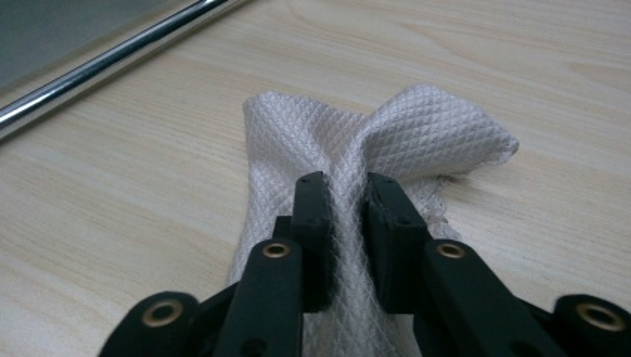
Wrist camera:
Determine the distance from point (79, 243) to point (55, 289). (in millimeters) 16 mm
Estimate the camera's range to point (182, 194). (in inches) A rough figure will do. 5 in
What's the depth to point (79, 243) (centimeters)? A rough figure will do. 11 cm
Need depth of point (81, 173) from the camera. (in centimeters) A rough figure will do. 13 cm
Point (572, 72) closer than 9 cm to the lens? nope
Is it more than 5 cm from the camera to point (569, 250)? yep
